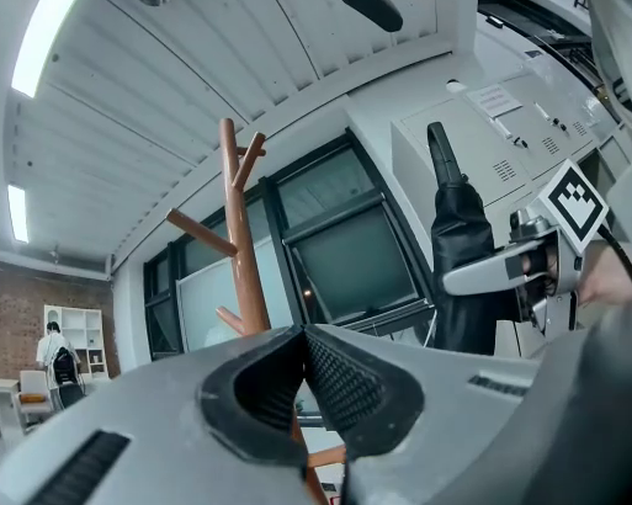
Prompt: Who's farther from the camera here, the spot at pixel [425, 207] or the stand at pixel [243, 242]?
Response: The spot at pixel [425, 207] is deeper.

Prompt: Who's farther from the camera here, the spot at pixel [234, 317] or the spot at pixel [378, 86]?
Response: The spot at pixel [378, 86] is deeper.

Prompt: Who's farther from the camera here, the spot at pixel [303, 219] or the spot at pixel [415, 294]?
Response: The spot at pixel [303, 219] is deeper.

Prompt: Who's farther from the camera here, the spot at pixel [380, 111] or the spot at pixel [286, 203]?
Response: The spot at pixel [286, 203] is deeper.

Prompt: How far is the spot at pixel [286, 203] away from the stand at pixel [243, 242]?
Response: Estimated: 1655 mm.

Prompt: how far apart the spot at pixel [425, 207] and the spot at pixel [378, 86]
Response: Roughly 1207 mm in a straight line.

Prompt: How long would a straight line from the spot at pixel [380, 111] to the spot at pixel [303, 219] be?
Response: Close to 1120 mm.

